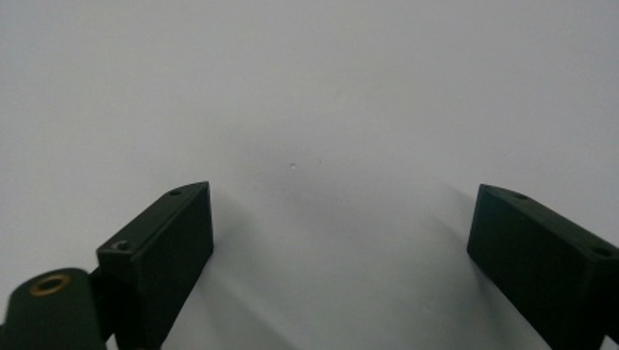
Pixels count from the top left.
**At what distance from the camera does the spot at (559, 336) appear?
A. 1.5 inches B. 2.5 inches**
B

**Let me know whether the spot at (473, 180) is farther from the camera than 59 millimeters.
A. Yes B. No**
A

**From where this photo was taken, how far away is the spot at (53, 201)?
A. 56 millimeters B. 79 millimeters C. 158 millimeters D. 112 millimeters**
D

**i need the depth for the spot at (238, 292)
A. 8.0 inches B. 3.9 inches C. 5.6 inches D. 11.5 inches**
B

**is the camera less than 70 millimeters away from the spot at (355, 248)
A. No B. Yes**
A

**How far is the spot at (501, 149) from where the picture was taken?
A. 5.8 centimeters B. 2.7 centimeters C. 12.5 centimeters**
C

